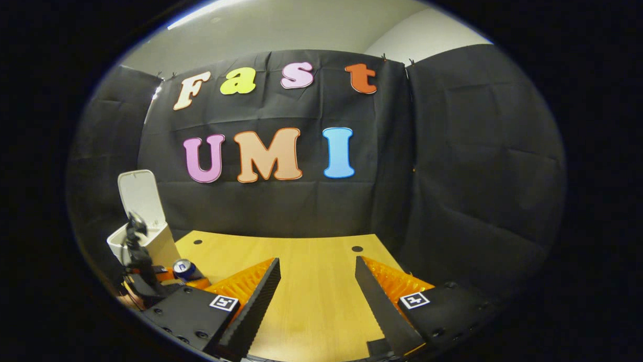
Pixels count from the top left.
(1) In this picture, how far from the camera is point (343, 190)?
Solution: 102.5 centimeters
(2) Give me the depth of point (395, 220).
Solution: 108.8 centimeters
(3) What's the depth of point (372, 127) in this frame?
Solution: 101.2 centimeters
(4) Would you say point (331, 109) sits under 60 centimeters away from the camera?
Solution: no
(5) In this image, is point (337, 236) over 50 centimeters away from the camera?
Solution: yes
